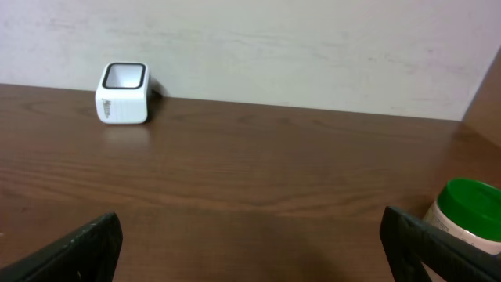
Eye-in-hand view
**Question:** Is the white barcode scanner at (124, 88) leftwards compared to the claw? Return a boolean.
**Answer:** True

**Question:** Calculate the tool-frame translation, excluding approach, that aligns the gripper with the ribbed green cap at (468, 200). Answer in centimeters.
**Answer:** right 22.0 and down 8.9

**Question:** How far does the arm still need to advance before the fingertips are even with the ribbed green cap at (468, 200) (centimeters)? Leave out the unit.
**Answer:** 13.4

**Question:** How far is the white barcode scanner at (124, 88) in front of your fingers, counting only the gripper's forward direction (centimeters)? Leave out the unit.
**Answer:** 38.2

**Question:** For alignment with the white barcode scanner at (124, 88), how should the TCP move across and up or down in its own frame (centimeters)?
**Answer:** left 22.8 and down 3.5

